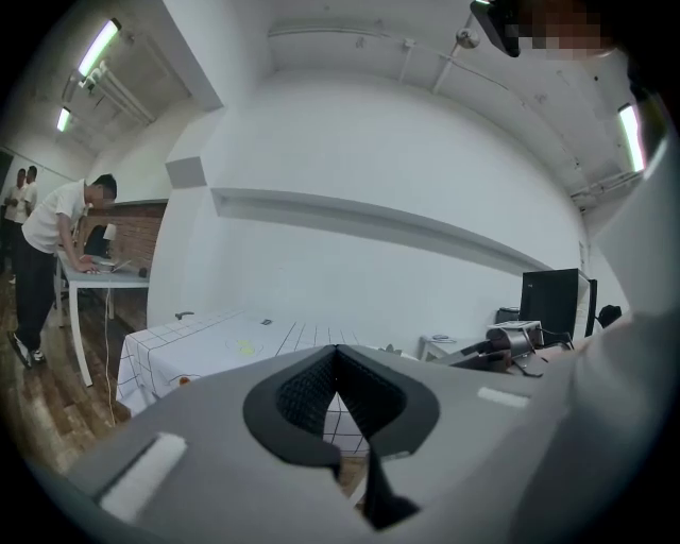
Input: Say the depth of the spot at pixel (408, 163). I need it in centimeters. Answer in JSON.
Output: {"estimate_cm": 86.1}
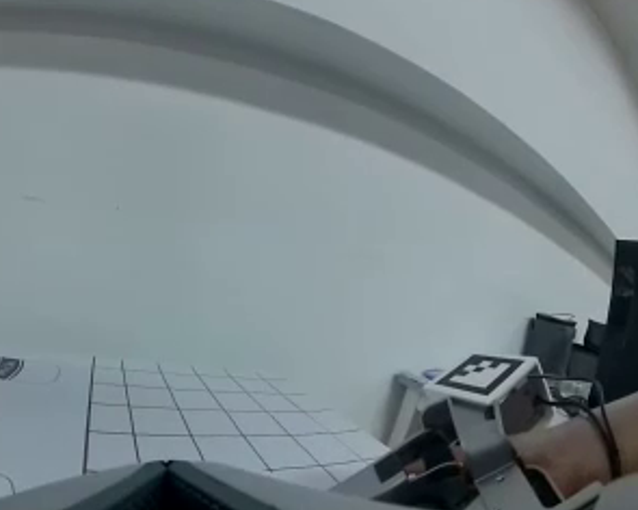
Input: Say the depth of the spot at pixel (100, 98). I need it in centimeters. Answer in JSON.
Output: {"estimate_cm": 53.8}
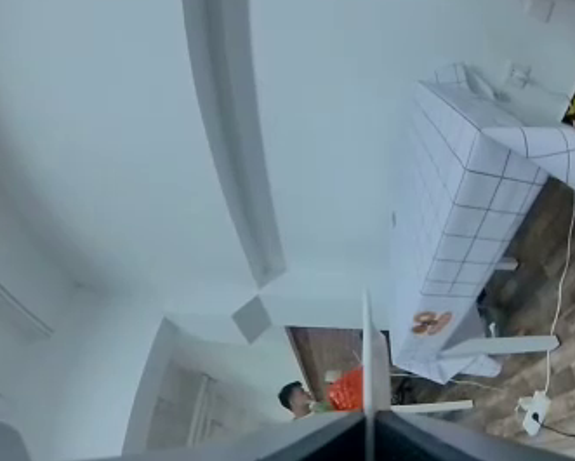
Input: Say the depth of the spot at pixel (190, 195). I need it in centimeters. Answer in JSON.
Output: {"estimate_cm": 121.1}
